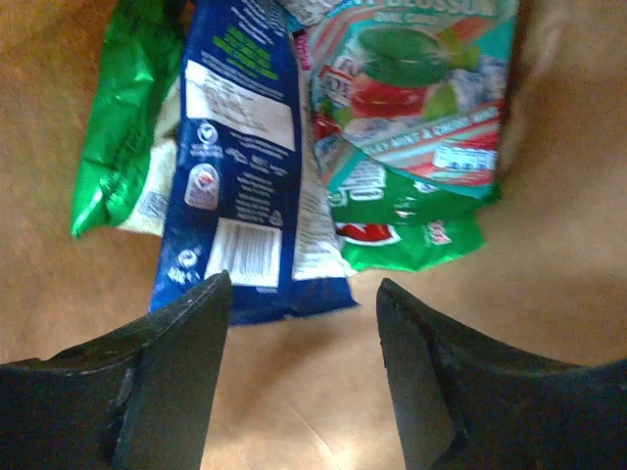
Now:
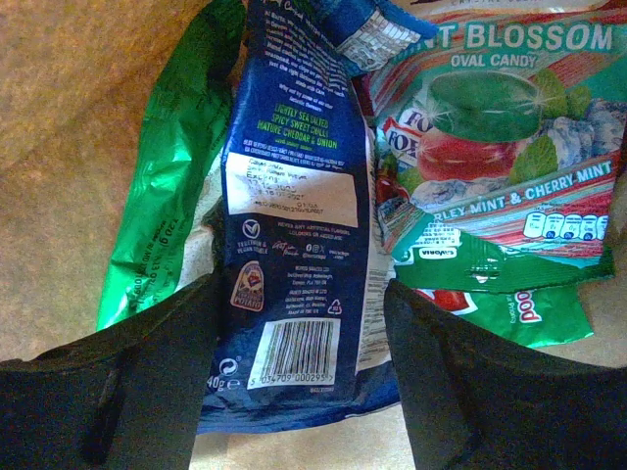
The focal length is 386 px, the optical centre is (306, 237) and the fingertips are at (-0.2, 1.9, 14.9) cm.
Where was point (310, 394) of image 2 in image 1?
[256, 293]
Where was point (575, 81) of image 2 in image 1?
[470, 40]
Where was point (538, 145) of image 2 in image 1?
[443, 91]
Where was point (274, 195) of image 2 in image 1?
[227, 108]
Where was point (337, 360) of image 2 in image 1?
[278, 267]
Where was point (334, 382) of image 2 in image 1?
[277, 285]
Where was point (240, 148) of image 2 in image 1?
[198, 57]
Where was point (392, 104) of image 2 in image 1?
[327, 53]
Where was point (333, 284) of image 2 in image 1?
[275, 197]
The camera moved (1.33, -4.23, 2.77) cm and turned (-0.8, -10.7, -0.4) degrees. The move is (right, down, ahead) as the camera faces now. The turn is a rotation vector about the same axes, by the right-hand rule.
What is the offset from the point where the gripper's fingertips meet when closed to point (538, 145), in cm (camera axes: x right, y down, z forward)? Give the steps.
In image 1: (443, 91)
Lens distortion: small
Without the rotation = (443, 91) rotated by (0.8, 10.7, 0.4) degrees = (533, 72)
Shift in y = 72 - 145 = -73 px
Pixels from centre = 72 - 237 = -165 px
Depth = (focal length * move down - pixels from centre * move ahead) / shift = (386 * (-4.23) - (-165) * 2.77) / (-73) = (-1632.78 - (-457.05)) / (-73) = -1175.73 / (-73) = 16.1 cm
Right of the camera ≈ 9.9 cm
Down from the camera ≈ -3.9 cm
From the fingertips = (right, down, depth) - fingertips = (9.9, -3.9, 16.1) - (-0.2, 1.9, 14.9) = (10.1, -5.8, 1.2) cm
Between the fingers? no
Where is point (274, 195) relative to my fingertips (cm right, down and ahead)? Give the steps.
In image 1: (227, 108)
Lens distortion: small
Without the rotation = (227, 108) rotated by (0.8, 10.7, 0.4) degrees = (301, 104)
Shift in y = 104 - 195 = -91 px
Pixels from centre = 104 - 237 = -133 px
Depth = (focal length * move down - pixels from centre * move ahead) / shift = (386 * (-4.23) - (-133) * 2.77) / (-91) = (-1632.78 - (-368.41)) / (-91) = -1264.37 / (-91) = 13.9 cm
Right of the camera = (x - centre x) * depth / focal length = (274 - 306) * 13.9 / 386 = -1.2 cm
Down from the camera = (y - centre y) * depth / focal length = (195 - 237) * 13.9 / 386 = -1.5 cm
From the fingertips = (right, down, depth) - fingertips = (-1.2, -1.5, 13.9) - (-0.2, 1.9, 14.9) = (-1.0, -3.4, -1.0) cm
Between the fingers? no
